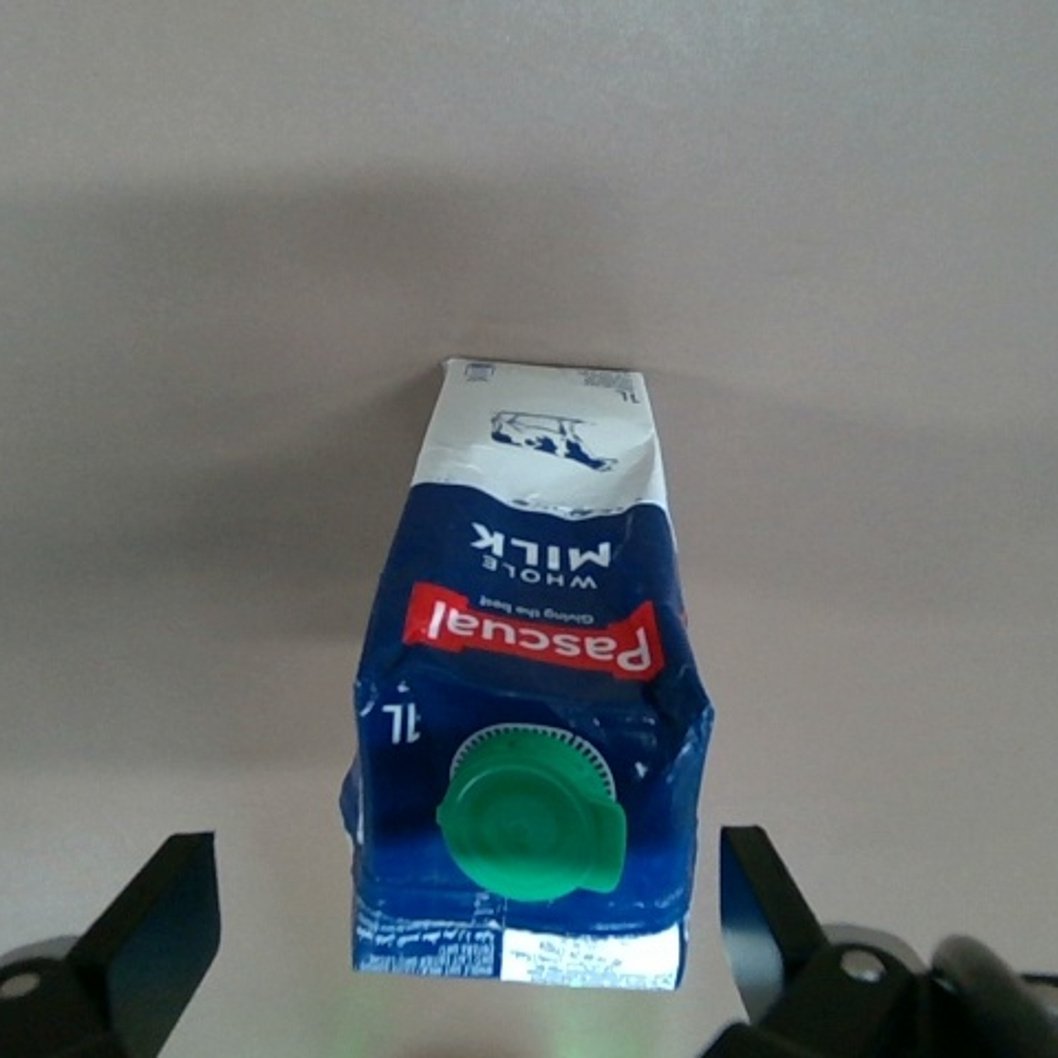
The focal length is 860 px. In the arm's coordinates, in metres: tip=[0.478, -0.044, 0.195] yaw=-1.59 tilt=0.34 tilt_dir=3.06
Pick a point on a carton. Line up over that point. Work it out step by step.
Carton: pixel (532, 642)
Going straight down, the gripper lands at: (469, 842)
Error right in the picture ≈ 0.011 m
Error up in the picture ≈ 0.028 m
Picture right, in the arm's axes = (cos(yaw), sin(yaw)) = (cos(-1.59), sin(-1.59)) = (-0.019, -1.000)
Picture up, in the arm's axes = (-sin(yaw), cos(yaw)) = (1.000, -0.019)
Move = error right * picture right + error up * picture up = 0.011 * (-0.019, -1.000) + 0.028 * (1.000, -0.019) = (0.028, -0.012) m
New position = tip + move = (0.478, -0.044) + (0.028, -0.012) = (0.506, -0.056) m
Length of the move = sqrt(0.028^2 + (-0.012)^2) = 0.030 m
Already lined up (within 0.02 m)? 0.030 >= 0.02, so no
